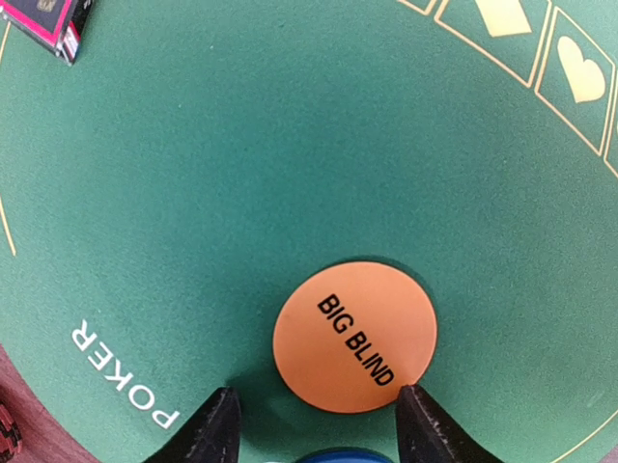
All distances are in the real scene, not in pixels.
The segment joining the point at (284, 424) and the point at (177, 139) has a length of 9.6 cm.
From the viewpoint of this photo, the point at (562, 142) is 9.6 cm away.
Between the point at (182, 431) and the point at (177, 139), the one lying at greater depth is the point at (177, 139).
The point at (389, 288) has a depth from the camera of 9.2 cm.
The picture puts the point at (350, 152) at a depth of 9.1 cm.
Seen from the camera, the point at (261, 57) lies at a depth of 8.8 cm.
